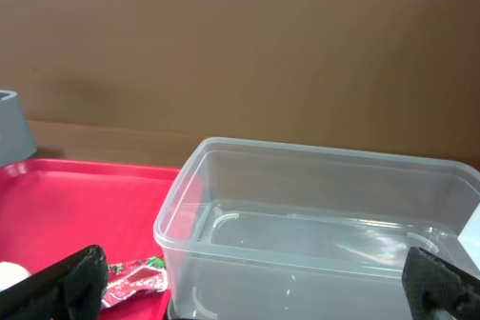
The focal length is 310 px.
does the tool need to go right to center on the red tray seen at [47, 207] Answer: no
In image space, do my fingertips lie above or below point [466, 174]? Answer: below
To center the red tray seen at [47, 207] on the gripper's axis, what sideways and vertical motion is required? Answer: left by 266 mm and down by 159 mm
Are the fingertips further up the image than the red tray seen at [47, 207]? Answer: no
